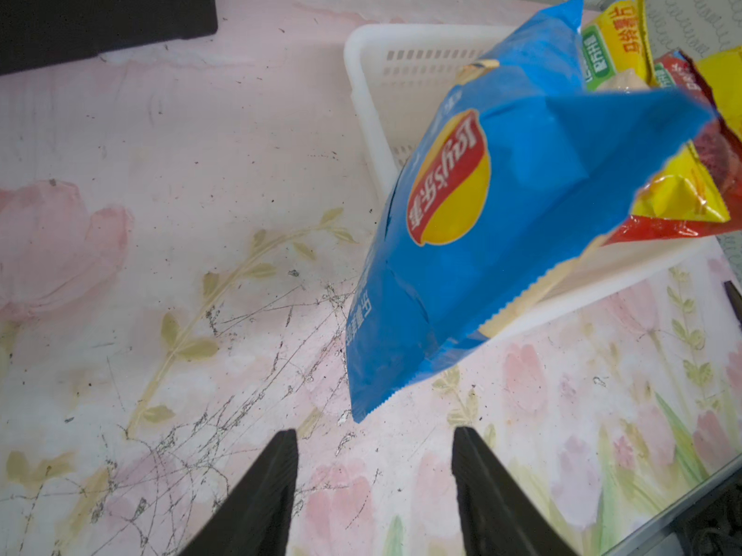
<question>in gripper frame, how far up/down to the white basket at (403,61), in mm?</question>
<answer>119 up</answer>
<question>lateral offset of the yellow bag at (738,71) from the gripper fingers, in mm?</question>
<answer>331 right</answer>
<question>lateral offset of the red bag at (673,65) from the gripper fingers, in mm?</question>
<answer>261 right</answer>
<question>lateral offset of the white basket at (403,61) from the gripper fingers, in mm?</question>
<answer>27 right</answer>
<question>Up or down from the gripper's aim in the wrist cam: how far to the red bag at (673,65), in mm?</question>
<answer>114 up</answer>
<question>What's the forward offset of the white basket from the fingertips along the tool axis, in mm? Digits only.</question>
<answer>286</answer>
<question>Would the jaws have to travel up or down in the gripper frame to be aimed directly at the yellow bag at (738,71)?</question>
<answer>up</answer>
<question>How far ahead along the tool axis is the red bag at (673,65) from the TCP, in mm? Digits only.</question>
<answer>255</answer>
